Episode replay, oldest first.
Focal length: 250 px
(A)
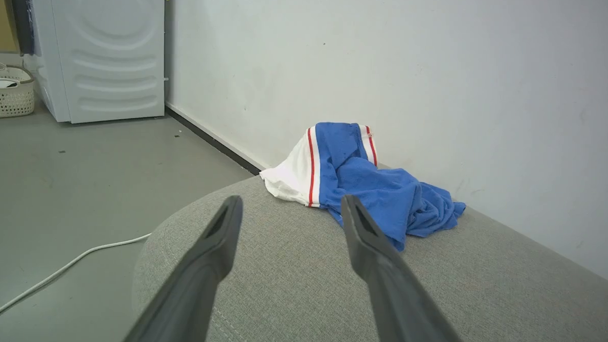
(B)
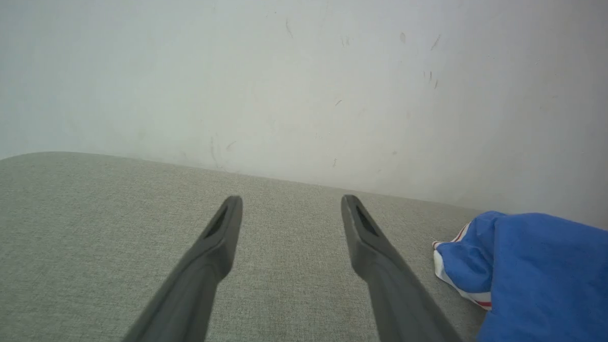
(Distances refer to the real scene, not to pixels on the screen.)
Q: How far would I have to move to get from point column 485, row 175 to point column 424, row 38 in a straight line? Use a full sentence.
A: The straight-line distance between point column 485, row 175 and point column 424, row 38 is 36.1cm.
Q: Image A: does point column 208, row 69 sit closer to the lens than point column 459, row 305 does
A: no
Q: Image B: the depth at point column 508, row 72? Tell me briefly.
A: The depth at point column 508, row 72 is 47.9cm.
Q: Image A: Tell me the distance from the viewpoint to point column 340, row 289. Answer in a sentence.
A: The distance from the camera to point column 340, row 289 comes out to 26.2cm.
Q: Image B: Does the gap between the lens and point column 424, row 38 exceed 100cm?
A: no
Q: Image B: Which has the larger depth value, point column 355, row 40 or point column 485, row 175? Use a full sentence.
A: Of the pair point column 355, row 40 and point column 485, row 175, the one farther out is point column 485, row 175.
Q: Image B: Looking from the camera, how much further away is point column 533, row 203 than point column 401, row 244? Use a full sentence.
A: From the viewpoint, point column 533, row 203 is farther than point column 401, row 244 by approximately 33.3cm.
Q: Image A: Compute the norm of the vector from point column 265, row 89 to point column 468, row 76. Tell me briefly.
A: Point column 265, row 89 and point column 468, row 76 are 67.9cm apart.
